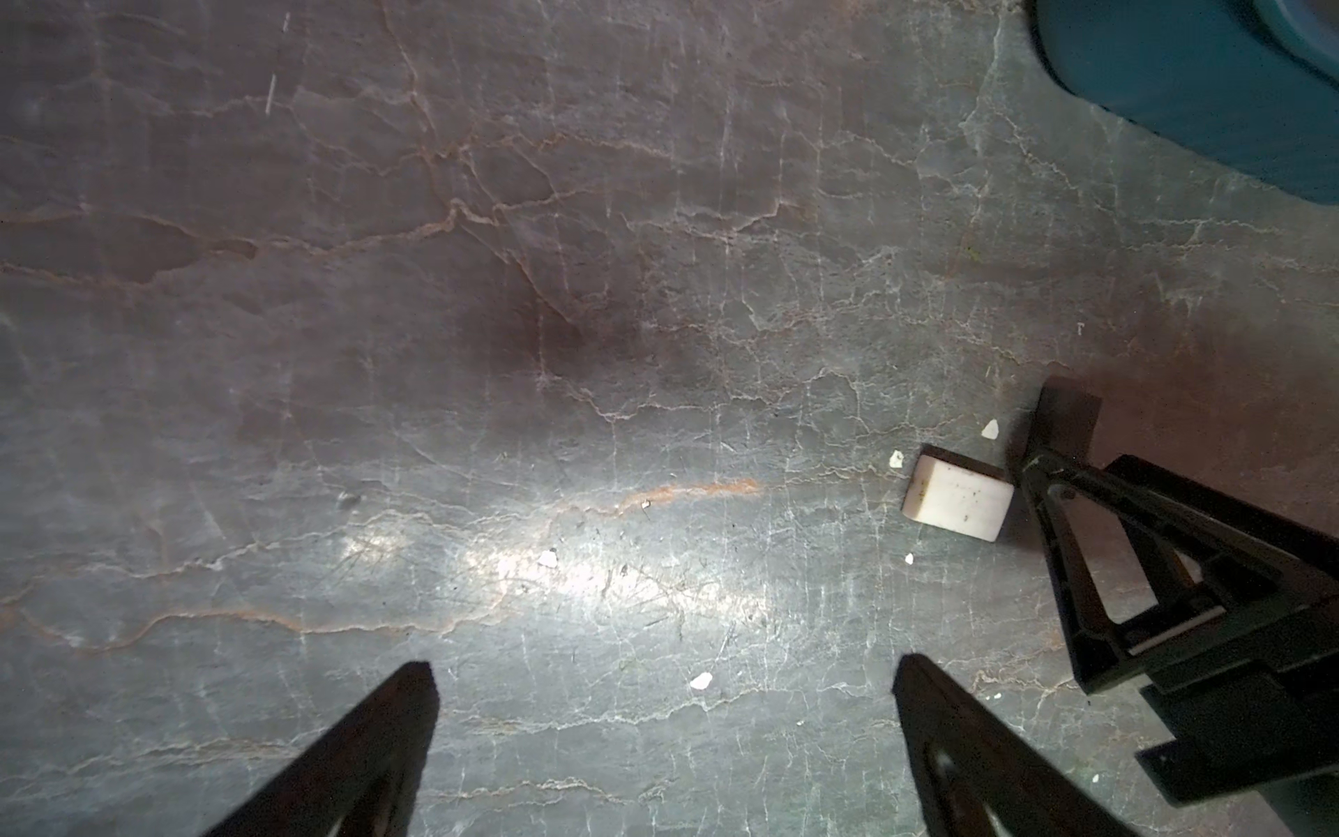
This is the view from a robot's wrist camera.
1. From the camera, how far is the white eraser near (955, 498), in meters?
0.19 m
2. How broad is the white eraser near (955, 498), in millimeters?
24 mm
